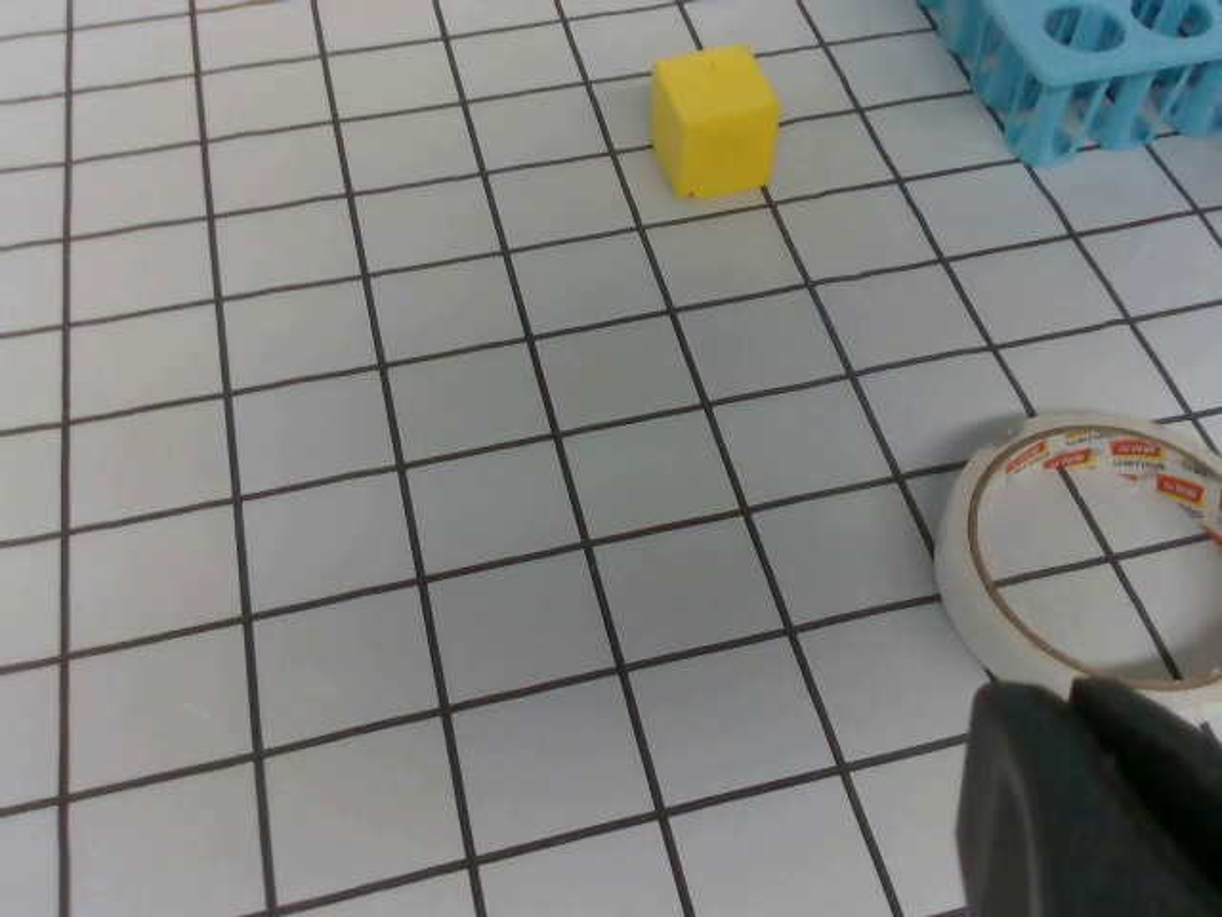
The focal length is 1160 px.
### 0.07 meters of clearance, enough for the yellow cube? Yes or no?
Yes.

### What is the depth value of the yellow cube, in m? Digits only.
0.420

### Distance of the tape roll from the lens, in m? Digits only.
0.355

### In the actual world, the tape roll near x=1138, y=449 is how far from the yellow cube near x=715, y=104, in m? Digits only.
0.188

